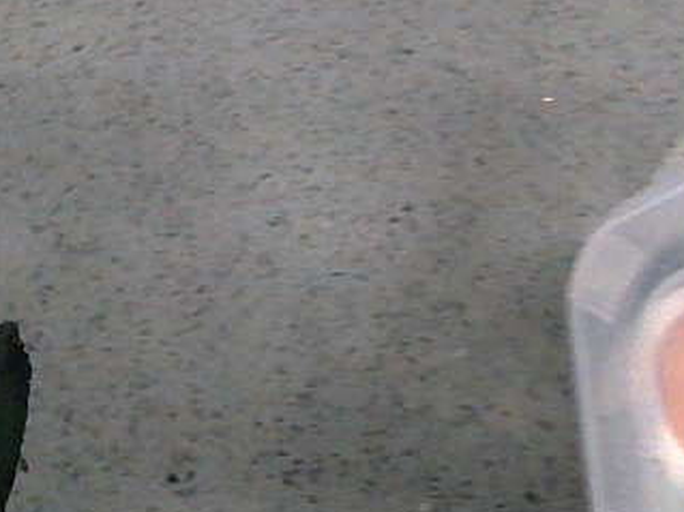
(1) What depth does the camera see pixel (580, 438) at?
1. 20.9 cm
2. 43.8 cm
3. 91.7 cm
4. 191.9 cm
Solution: 1.
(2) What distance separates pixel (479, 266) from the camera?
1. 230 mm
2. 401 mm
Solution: 1.
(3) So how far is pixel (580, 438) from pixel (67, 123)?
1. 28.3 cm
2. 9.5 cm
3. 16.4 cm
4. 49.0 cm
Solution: 3.
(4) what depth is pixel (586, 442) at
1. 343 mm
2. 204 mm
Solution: 2.
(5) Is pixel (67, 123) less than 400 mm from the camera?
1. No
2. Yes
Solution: 2.
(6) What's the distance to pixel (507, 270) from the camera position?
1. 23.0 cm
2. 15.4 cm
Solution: 1.
